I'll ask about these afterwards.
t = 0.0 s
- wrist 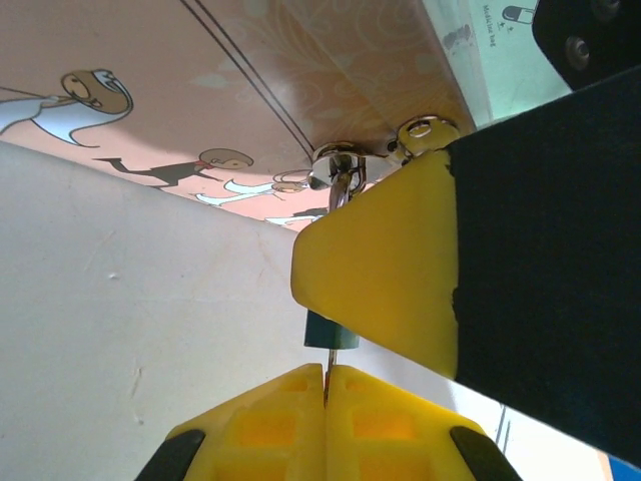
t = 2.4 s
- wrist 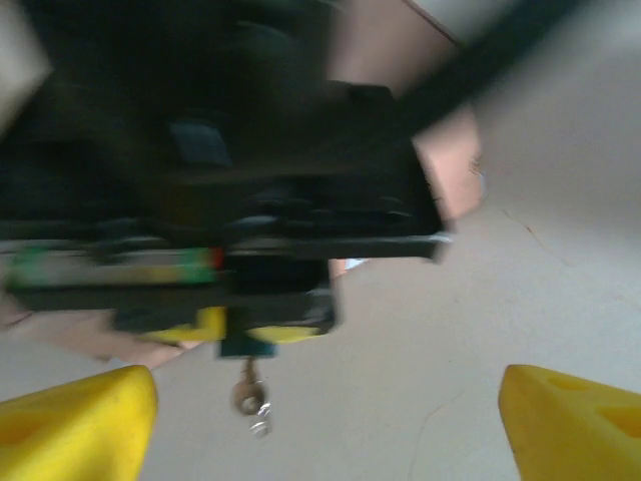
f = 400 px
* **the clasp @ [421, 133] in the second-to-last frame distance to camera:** 82 mm
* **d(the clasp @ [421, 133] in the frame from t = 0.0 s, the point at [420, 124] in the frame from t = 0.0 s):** 4 mm
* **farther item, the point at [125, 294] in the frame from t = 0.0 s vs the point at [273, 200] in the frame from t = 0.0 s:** The point at [273, 200] in the frame from t = 0.0 s
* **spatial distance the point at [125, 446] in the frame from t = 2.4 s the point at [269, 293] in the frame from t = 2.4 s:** 43 mm
